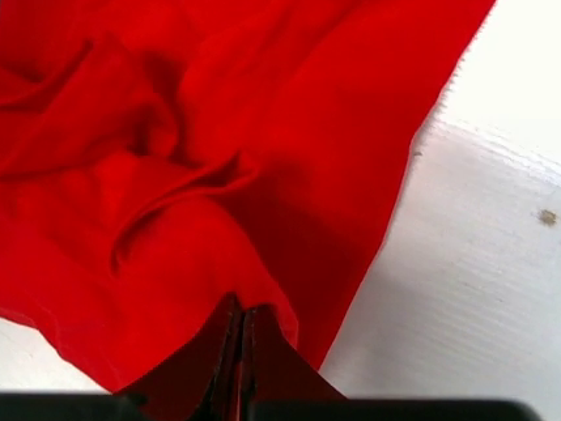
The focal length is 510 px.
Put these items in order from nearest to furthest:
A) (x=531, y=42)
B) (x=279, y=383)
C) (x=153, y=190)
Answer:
(x=279, y=383) < (x=531, y=42) < (x=153, y=190)

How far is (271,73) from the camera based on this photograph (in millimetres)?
221

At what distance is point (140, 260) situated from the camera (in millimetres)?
218

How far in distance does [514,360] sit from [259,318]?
0.474 ft

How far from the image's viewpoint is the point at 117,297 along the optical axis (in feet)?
0.744

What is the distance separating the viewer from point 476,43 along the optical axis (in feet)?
0.651

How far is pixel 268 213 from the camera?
229mm

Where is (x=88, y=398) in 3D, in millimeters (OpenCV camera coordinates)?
(-13, 12, 33)

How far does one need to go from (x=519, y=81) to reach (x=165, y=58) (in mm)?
147

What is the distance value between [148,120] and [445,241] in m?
0.138

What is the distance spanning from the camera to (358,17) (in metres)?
0.206

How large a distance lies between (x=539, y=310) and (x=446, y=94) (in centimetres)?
9.4

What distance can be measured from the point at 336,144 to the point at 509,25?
7.6 centimetres

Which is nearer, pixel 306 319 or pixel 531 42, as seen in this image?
pixel 531 42

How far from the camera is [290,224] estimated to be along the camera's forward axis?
8.98 inches

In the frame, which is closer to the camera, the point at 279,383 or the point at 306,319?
the point at 279,383

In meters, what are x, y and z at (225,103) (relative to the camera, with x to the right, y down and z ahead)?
(-0.024, -0.047, 0.229)

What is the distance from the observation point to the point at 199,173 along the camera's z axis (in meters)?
0.225

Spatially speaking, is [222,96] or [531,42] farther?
[222,96]

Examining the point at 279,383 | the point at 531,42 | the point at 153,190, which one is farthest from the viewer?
the point at 153,190

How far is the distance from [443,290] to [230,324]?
5.20 inches

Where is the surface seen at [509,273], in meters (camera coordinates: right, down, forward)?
(0.092, 0.026, 0.207)

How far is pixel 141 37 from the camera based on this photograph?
0.236m
